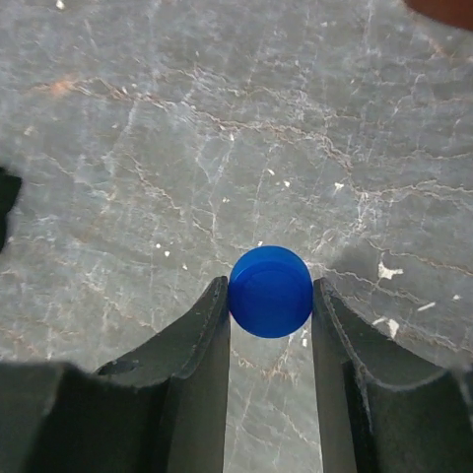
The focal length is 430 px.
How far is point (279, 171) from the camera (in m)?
0.215
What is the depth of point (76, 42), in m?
0.268
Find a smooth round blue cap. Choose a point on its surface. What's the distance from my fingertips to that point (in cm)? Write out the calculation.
Where the fingertips would meet: pixel (273, 285), depth ≈ 15.0 cm
Smooth round blue cap: pixel (269, 288), depth ≈ 13.2 cm
Forward = object depth − fingertip depth = 13.2 − 15.0 = -1.8 cm
Right of the fingertips ≈ -0.1 cm
Down from the fingertips ≈ -0.1 cm
Total distance = √(forward² + right² + down²) = √((-1.8)² + (-0.1)² + (-0.1)²) = 1.8 cm
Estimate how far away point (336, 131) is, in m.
0.206
